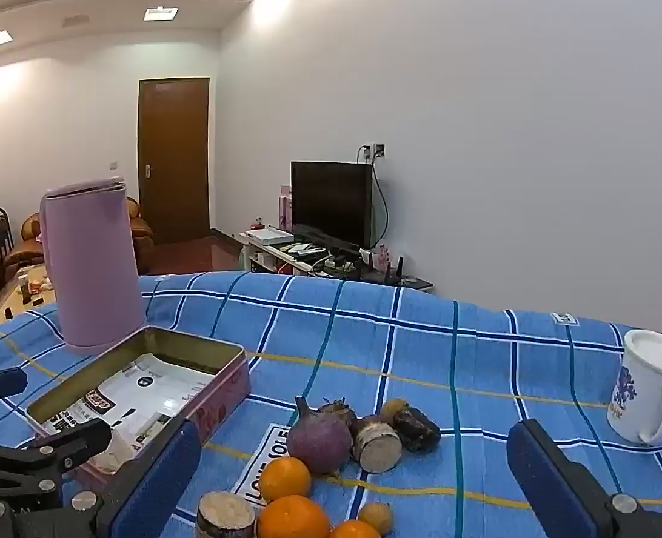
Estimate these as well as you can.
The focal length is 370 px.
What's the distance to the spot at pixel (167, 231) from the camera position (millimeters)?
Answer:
4199 mm
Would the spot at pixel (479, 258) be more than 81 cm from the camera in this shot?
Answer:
yes
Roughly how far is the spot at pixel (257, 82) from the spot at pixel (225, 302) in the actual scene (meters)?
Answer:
3.159 m
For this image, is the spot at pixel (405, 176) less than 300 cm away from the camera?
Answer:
yes
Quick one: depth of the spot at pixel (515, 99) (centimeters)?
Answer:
121.9 cm
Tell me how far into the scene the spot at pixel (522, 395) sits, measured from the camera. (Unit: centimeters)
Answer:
35.5 cm
